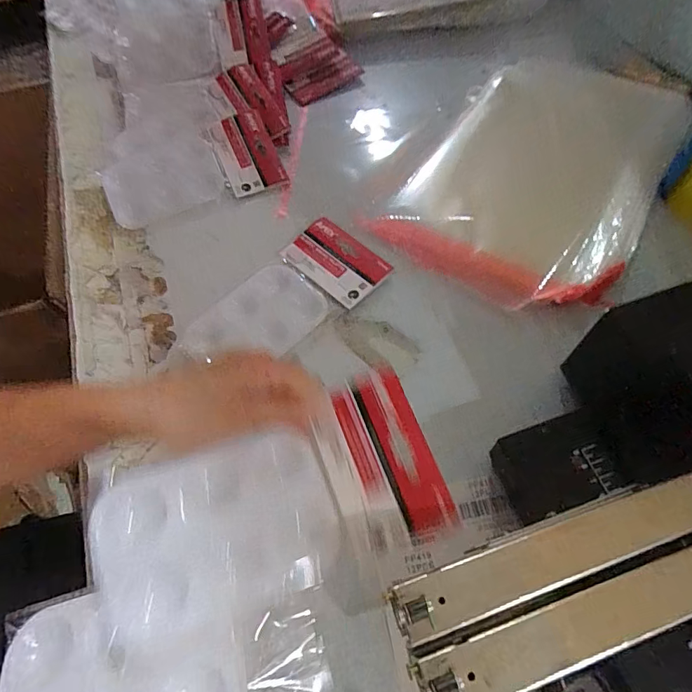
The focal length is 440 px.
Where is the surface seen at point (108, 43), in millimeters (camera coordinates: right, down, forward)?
(-319, -406, 591)

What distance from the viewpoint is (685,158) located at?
0.433m

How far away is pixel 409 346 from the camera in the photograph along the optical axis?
39.8 cm

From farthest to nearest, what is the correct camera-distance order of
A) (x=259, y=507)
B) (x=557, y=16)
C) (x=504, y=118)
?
(x=557, y=16), (x=504, y=118), (x=259, y=507)

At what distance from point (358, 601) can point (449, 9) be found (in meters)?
0.702

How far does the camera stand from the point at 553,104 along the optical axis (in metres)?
0.508

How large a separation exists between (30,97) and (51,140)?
0.067 metres

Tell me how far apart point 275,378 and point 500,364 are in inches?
8.06

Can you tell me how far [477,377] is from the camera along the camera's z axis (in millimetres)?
376

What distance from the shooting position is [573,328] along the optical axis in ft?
1.218

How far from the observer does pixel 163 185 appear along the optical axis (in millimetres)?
496

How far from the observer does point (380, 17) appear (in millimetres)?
578

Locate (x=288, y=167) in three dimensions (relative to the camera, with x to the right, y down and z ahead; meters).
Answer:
(-0.066, -0.206, 0.507)

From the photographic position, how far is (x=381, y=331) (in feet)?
1.326

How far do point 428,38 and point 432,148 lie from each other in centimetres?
18.8

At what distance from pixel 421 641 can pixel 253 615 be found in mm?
93

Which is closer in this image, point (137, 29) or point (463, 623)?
point (463, 623)

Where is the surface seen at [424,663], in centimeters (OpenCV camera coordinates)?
(3.5, 13.9, 19.2)

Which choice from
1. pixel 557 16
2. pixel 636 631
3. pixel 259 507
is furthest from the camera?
pixel 557 16

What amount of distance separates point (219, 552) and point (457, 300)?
11.40 inches

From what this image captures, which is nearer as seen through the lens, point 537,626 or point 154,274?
point 537,626

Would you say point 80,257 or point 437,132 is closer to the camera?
point 80,257

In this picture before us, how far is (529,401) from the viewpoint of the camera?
1.165 ft
